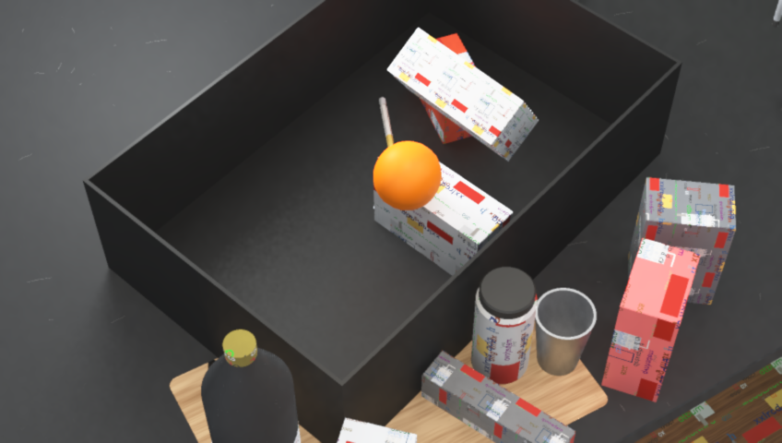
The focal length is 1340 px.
As for the bottle at (249, 395) and the spot at (261, 101), the farther away is the spot at (261, 101).
In the real scene, the box at (689, 227) and the spot at (202, 305) are separated by 2 feet, point to point.
The cup at (562, 321) sits 5 feet from the camera.
The actual distance between the spot at (261, 101) and the bottle at (249, 395) is close to 2 feet.
Of the spot at (624, 378) and the spot at (556, 105), nearest the camera position is the spot at (624, 378).
Seen from the camera, the box at (689, 227) lies at a depth of 5 feet.
